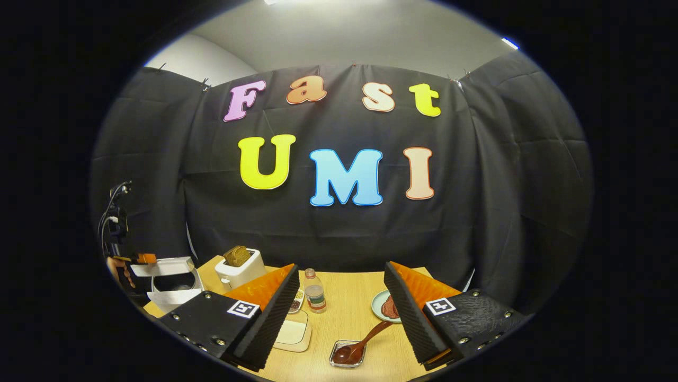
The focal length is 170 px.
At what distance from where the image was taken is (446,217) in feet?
2.638

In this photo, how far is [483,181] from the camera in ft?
2.399

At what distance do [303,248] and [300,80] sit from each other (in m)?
1.129

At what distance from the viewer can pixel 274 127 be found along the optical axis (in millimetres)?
844

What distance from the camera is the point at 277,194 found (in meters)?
0.851

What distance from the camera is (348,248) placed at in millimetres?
835

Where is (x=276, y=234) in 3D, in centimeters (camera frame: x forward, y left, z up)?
(84.9, 34.3, -24.4)

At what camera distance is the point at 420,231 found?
0.814m

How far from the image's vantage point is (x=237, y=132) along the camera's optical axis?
0.820 metres

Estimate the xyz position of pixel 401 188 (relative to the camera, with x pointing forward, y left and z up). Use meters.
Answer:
(0.836, -0.309, 0.030)

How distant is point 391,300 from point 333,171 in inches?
27.51

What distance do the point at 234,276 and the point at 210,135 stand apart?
0.944m

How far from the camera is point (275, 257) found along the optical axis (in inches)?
33.37

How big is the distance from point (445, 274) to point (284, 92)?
5.156 ft

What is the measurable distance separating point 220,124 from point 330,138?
2.389ft

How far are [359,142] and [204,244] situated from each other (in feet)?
3.968

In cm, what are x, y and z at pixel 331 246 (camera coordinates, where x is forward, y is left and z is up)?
(84.0, 4.7, -30.4)

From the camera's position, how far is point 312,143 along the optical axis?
85.6 cm
